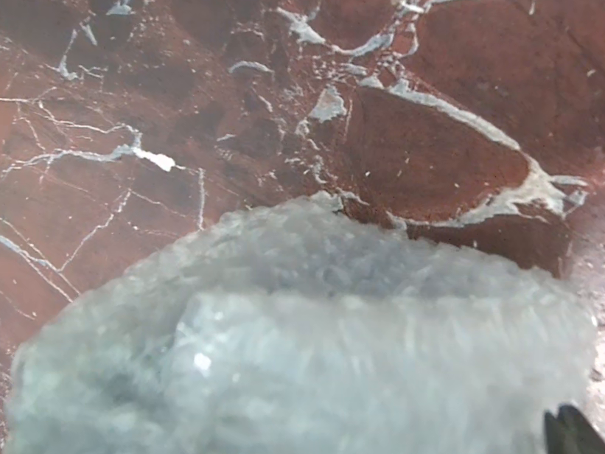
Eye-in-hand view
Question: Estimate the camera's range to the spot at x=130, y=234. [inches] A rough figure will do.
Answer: about 9 inches

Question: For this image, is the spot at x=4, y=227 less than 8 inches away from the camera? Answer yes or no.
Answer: no

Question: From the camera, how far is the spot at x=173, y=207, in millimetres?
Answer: about 217 millimetres

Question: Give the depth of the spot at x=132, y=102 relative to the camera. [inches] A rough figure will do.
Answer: about 8 inches

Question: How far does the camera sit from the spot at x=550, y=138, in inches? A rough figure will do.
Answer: about 5 inches

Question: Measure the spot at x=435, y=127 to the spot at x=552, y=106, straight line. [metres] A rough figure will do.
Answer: about 0.04 metres

